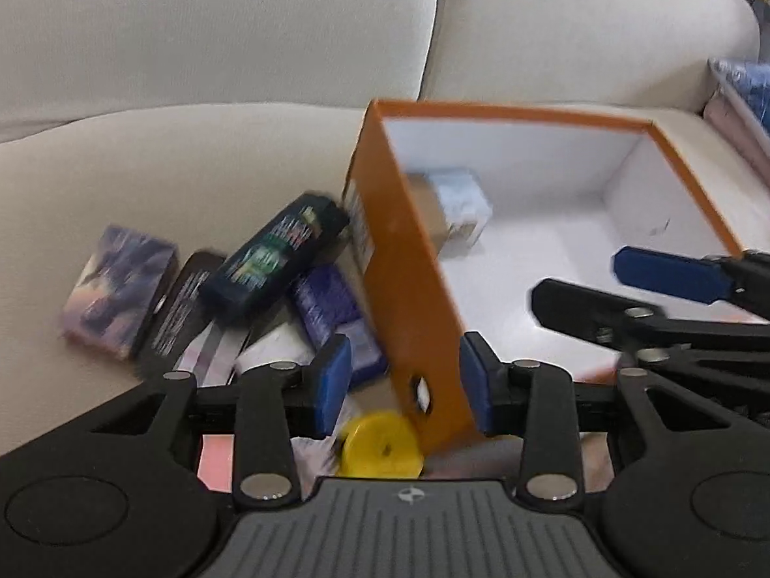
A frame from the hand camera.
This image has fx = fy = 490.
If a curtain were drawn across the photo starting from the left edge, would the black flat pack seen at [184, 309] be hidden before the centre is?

yes

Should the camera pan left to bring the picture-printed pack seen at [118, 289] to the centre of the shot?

yes

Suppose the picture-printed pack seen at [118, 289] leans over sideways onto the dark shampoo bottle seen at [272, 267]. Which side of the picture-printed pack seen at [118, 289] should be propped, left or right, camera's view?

right

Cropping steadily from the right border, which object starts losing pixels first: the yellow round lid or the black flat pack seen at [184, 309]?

the yellow round lid

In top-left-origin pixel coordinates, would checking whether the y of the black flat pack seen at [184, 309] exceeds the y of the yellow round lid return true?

no

